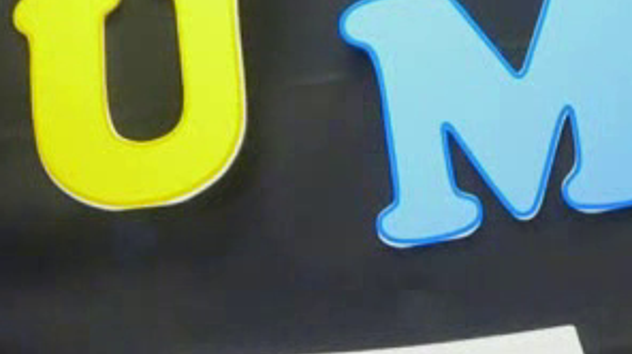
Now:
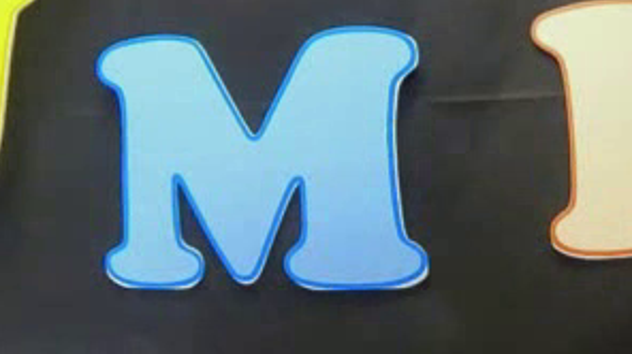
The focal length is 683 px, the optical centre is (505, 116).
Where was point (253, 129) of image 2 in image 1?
[515, 67]
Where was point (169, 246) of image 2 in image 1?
[445, 196]
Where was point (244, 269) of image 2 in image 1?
[524, 205]
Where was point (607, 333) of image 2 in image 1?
out of view
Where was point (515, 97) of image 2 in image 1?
out of view
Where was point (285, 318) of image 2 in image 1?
[567, 246]
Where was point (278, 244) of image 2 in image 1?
[555, 174]
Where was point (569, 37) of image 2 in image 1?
out of view
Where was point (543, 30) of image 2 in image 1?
out of view
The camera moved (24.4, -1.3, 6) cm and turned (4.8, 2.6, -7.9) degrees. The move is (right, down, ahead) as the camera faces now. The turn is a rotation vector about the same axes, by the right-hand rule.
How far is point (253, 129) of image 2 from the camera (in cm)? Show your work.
In image 1: (515, 67)
Lens distortion: too large to triangulate
Depth ≈ 66.8 cm
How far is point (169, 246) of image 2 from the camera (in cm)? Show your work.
In image 1: (445, 196)
Lens distortion: too large to triangulate
Depth ≈ 63.9 cm
